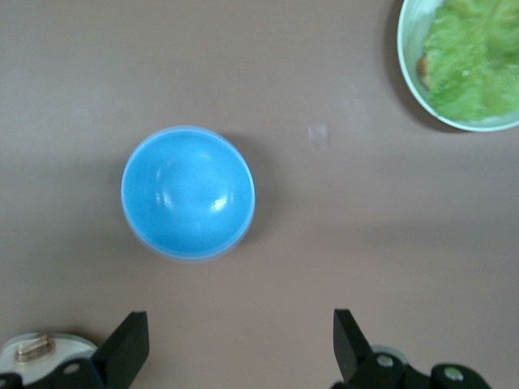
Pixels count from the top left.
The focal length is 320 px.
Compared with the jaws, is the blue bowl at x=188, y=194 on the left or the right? left
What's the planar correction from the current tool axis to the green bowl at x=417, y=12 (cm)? right: 16.7 centimeters, up: 23.6 centimeters
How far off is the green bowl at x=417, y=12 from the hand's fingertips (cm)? 33.7 centimeters
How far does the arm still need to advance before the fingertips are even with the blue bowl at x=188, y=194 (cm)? 20.6 centimeters
